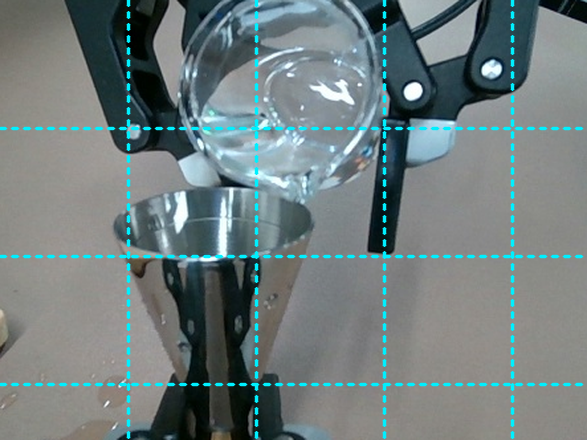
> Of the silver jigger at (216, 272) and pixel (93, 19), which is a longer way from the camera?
Pixel (93, 19).
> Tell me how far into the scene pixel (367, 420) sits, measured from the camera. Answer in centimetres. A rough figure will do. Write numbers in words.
Twenty-five centimetres.
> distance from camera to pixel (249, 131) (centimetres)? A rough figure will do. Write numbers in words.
Sixteen centimetres.
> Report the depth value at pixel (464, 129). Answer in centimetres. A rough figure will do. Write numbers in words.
Fifty-one centimetres.
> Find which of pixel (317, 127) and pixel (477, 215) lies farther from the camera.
Pixel (477, 215).
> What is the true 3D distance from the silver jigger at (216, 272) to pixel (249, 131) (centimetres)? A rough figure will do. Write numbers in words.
Seven centimetres.
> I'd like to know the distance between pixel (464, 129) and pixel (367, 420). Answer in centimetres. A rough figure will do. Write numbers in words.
Thirty-five centimetres.
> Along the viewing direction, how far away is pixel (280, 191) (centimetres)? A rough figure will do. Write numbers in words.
Sixteen centimetres.
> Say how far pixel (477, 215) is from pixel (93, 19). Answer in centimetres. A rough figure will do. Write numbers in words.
Thirty-two centimetres.
